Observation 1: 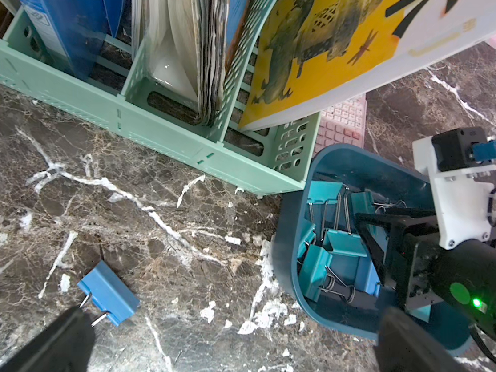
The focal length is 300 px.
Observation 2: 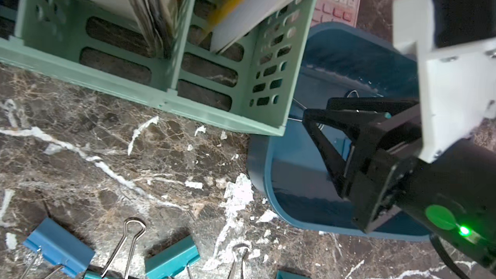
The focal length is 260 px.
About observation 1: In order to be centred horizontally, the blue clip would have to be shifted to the right.
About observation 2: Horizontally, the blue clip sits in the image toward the left.
